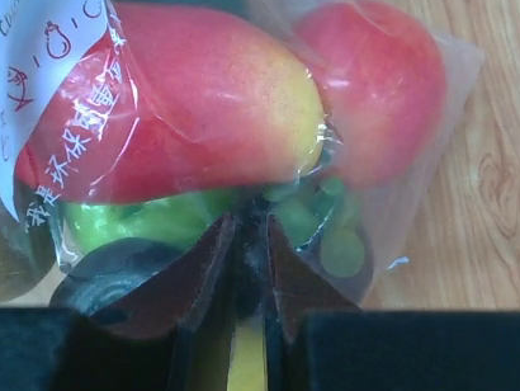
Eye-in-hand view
- TCP to the fruit at <214, 107> along tool axis (centimeters): 2.5
- the white label ahead of fingertips along the tool axis (centimeters): 3.2
- the white label lateral side vs the fingertips: left
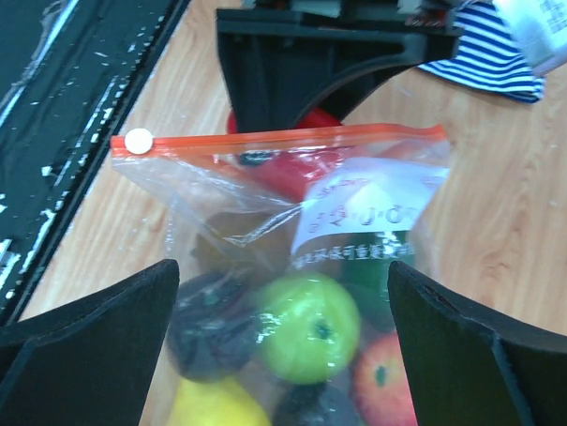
- TCP to the fruit at <309, 314> along tool axis (centimeters): 2.3
- the fruit at <309, 314> lateral side vs the fingertips: right
